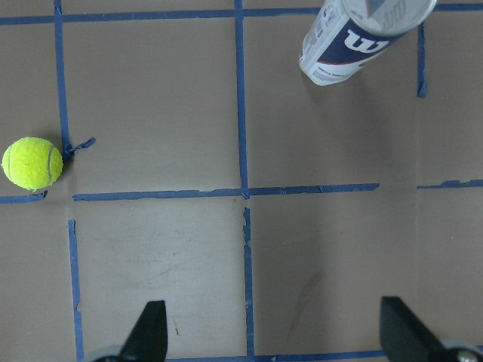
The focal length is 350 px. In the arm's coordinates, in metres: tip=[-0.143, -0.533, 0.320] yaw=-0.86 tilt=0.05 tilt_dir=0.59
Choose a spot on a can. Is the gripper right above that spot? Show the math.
Can: pixel (351, 32)
Going straight down, the gripper lands at: (251, 210)
Gap right in the image ≈ 0.079 m
Gap up in the image ≈ 0.173 m
Image right, in the arm's axes = (cos(yaw), sin(yaw)) = (cos(-0.86), sin(-0.86)) = (0.652, -0.758)
Image up, in the arm's axes = (-sin(yaw), cos(yaw)) = (0.758, 0.652)
Move = gap right * image right + gap up * image up = 0.079 * (0.652, -0.758) + 0.173 * (0.758, 0.652) = (0.183, 0.053) m
Goal = tip + move = (-0.143, -0.533) + (0.183, 0.053) = (0.040, -0.480) m
Distance to move = sqrt(0.183^2 + 0.053^2) = 0.191 m
Lined up (within 0.02 m)? 0.191 >= 0.02, so no
